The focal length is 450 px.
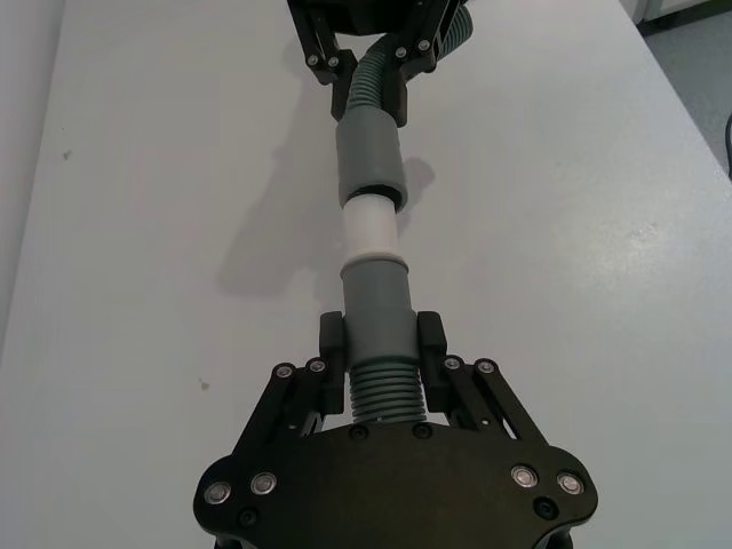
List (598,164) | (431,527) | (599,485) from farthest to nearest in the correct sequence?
(598,164)
(599,485)
(431,527)

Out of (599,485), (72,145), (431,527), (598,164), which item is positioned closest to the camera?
(431,527)

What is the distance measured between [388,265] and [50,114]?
390mm

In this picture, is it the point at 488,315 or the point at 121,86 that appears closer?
the point at 488,315

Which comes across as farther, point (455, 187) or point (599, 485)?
point (455, 187)

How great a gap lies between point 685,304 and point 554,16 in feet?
0.727

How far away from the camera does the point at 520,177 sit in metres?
0.259

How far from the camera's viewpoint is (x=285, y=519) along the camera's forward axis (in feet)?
0.293

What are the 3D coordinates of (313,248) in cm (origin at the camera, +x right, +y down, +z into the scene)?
(-3.1, -1.7, 27.2)

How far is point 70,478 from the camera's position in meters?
0.234

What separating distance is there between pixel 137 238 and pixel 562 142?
281 mm

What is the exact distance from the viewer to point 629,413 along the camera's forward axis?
0.186 meters

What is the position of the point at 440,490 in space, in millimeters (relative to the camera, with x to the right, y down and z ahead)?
(16, 45, 95)

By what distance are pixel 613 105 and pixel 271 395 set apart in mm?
262

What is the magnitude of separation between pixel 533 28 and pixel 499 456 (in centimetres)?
31.0

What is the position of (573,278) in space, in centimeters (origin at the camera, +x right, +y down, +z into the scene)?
(10.4, 0.1, 22.3)

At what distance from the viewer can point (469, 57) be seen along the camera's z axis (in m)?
0.311

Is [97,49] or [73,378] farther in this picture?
[97,49]

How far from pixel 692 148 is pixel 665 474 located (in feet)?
0.575

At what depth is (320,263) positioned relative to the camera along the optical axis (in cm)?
26.6

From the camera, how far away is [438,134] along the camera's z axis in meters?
0.286

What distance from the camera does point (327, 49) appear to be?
19.6cm

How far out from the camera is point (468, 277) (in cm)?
23.7
